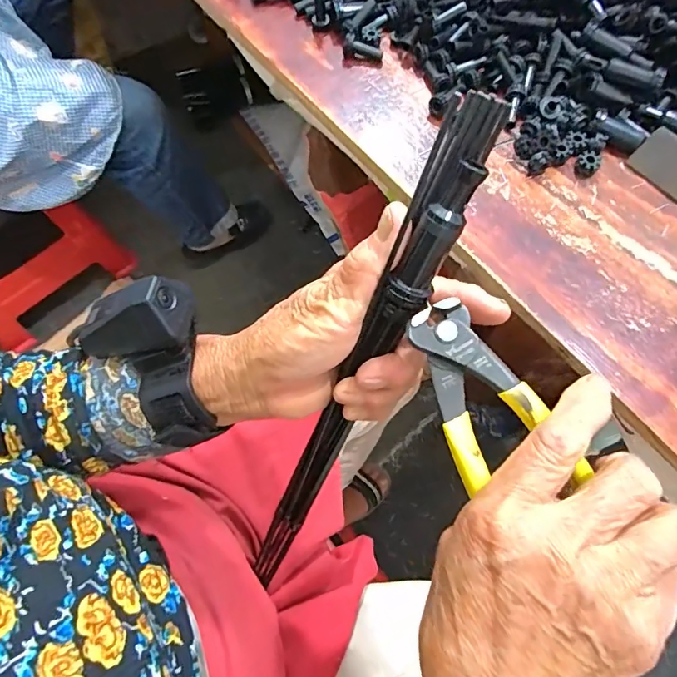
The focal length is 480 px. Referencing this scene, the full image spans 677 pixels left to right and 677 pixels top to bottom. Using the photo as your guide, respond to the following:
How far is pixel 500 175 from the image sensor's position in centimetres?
40.9

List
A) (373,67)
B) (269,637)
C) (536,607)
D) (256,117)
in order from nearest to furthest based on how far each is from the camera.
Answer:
1. (536,607)
2. (269,637)
3. (373,67)
4. (256,117)

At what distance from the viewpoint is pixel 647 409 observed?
32.8cm

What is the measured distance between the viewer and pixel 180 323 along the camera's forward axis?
0.247 meters

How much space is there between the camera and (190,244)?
1125 millimetres

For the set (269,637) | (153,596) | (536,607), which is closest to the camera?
(536,607)

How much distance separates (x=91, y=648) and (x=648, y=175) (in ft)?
1.640

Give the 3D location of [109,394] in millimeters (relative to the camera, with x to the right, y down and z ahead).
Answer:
(-128, 31, 268)

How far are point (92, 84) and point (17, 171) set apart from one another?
187 mm

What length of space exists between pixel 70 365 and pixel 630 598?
297mm

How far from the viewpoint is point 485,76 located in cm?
44.1

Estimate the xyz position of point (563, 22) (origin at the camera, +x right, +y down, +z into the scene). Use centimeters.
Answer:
(20.9, -29.4, 44.6)

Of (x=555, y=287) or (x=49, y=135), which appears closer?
(x=555, y=287)

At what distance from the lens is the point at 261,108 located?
1439 millimetres

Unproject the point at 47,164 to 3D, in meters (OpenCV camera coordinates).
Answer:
(-0.477, -0.286, 0.786)

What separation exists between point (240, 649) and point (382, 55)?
1.706ft

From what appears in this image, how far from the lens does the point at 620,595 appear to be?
174 mm

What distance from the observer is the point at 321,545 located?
47.1 cm

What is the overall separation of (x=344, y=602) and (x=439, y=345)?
0.343 metres

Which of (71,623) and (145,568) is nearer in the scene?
(71,623)

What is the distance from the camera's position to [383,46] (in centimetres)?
46.9

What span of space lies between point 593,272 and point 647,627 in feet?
0.881

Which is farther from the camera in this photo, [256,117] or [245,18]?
[256,117]
